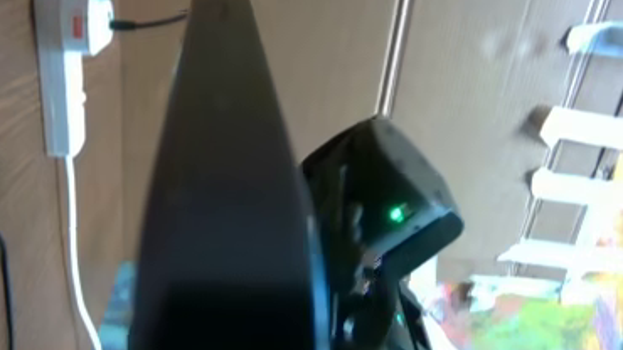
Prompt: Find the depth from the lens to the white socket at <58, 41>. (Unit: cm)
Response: approx. 44.4 centimeters

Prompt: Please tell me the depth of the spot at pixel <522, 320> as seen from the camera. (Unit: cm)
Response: approx. 118.4 centimeters

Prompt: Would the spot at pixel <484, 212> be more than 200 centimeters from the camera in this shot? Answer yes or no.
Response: no

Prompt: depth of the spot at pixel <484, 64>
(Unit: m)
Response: approx. 0.952 meters

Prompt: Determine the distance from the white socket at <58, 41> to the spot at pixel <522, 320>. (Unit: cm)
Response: approx. 106.4 centimeters

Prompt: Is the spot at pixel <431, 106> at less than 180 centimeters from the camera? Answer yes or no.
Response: yes

